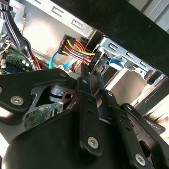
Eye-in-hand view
lens-to-black plug located at <94, 59> distance (cm): 14.9
foreground pick, the surface at <62, 73> vs the surface at <161, 58>: surface at <62, 73>
range offset the surface at <164, 109> behind the surface at <154, 67> (cm): 28.1
the surface at <103, 64> depth estimate (cm): 18.7
